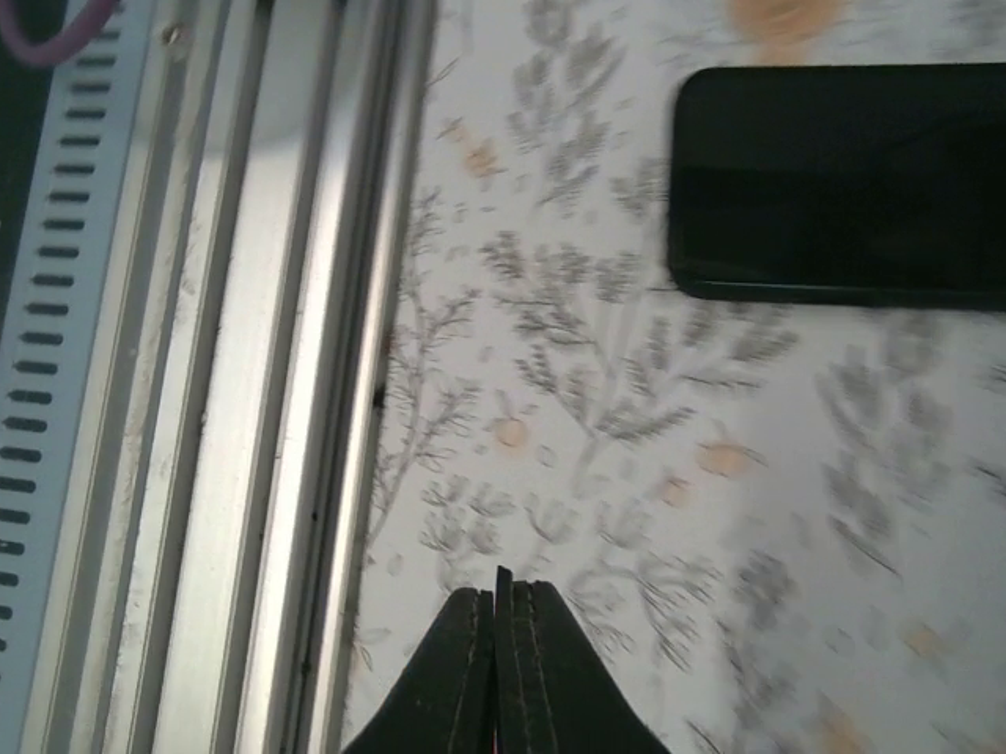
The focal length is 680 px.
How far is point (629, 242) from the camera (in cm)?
22.6
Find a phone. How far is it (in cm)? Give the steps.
Location: (943, 187)
Edge pixels: (912, 66), (912, 305)
Span in pixels = 305 − 66 = 239 px
Actual span ≈ 7.5 cm
Depth = focal length × actual span ÷ span in pixels = 680 × 7.5 ÷ 239 = 21.3 cm
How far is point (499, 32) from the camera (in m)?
0.24
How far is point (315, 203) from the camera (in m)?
0.24
